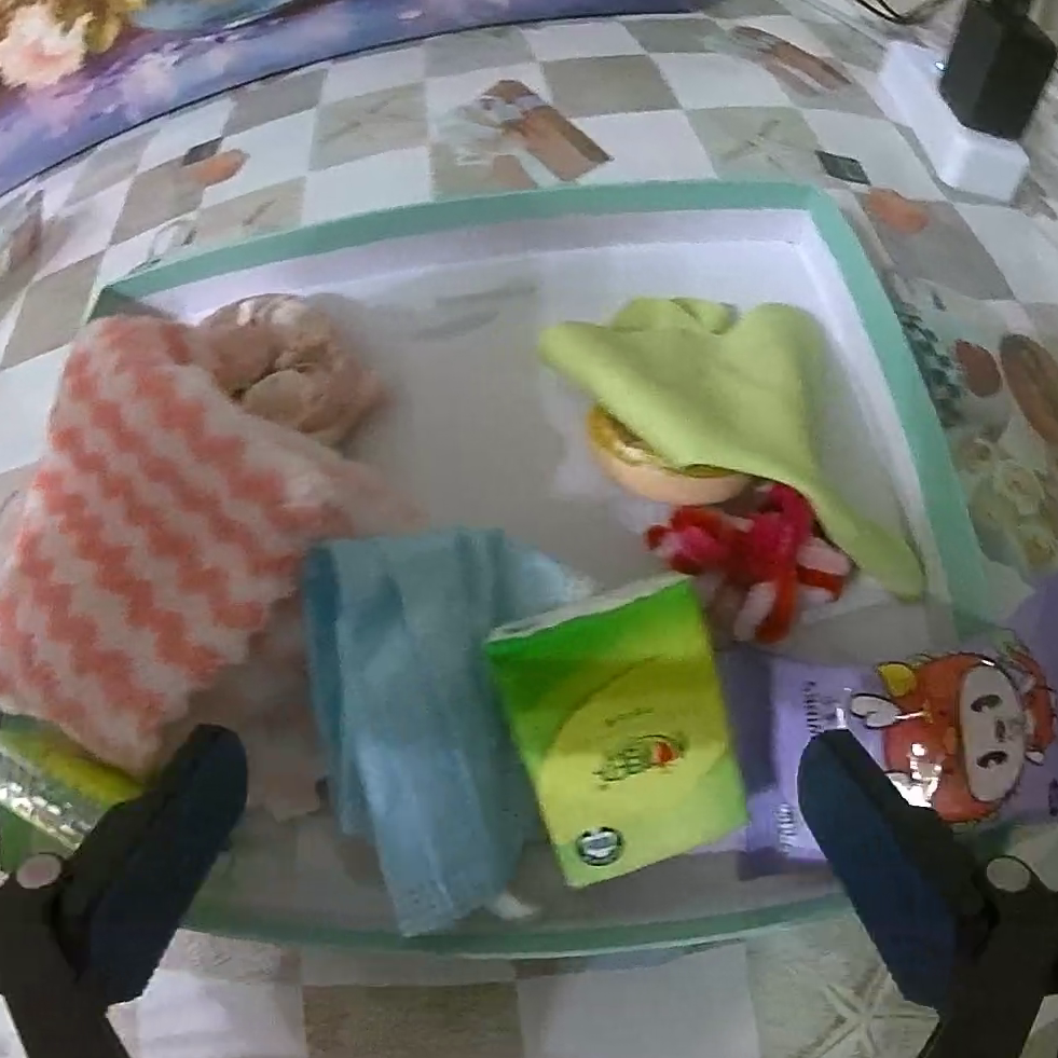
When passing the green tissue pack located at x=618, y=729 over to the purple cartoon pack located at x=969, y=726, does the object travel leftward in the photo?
no
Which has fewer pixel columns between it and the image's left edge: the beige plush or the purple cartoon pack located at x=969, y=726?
the beige plush
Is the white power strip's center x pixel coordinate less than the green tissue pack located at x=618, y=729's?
no
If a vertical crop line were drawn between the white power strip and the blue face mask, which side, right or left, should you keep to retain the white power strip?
right
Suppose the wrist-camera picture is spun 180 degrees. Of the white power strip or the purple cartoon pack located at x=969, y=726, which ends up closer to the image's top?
the purple cartoon pack
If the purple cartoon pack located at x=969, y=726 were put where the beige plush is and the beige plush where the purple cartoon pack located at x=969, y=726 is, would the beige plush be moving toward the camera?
yes
